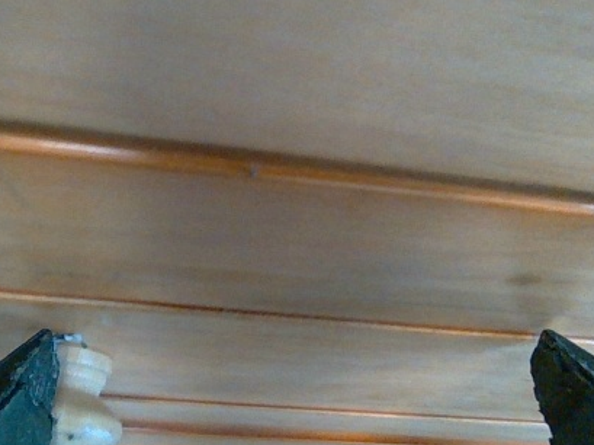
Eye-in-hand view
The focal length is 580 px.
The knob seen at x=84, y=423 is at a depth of 4 inches.
